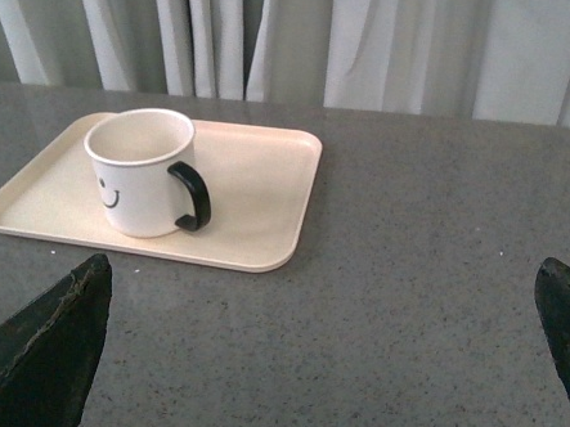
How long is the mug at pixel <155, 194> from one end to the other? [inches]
4.8 in.
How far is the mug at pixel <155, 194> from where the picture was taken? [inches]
17.0 in.
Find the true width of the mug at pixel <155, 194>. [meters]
0.083 m.
